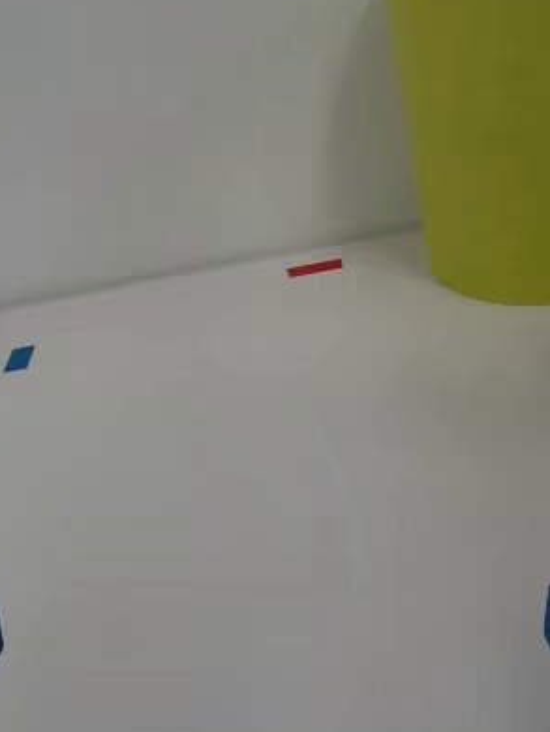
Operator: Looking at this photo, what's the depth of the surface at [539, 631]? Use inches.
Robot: 10.9
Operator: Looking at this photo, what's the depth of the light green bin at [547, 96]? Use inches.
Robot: 16.5
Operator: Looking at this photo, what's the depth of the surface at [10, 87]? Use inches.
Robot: 22.1
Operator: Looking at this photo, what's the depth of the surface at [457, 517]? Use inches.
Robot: 13.5
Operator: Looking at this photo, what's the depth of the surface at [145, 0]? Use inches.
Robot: 21.3
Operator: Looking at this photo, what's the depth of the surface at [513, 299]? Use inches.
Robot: 19.9
